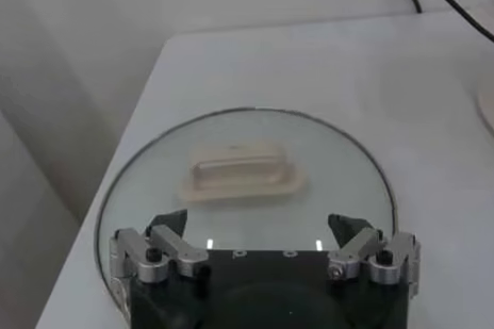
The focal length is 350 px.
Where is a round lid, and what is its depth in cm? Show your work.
Position in the image: (261, 195)
Opposite edges: (104, 202), (378, 167)
Size in the image = √((378 − 104)² + (202 − 167)²) = 276 px
Physical size ≈ 27.7 cm
Distance = focal length × physical size ÷ size in the image = 350 × 27.7 ÷ 276 = 35.1 cm
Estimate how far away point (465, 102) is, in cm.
42.5
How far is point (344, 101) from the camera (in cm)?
45.0
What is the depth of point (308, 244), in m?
0.299
